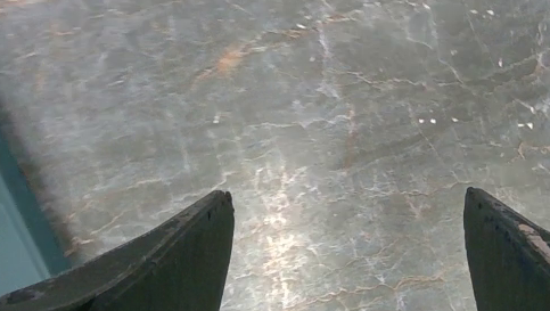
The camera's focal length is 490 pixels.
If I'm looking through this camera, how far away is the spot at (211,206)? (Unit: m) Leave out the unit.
0.132
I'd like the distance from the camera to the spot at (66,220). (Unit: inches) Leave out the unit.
13.4
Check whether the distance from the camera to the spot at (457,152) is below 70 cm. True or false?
true
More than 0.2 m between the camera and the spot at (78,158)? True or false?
true
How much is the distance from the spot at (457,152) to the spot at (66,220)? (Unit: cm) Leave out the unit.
25.3
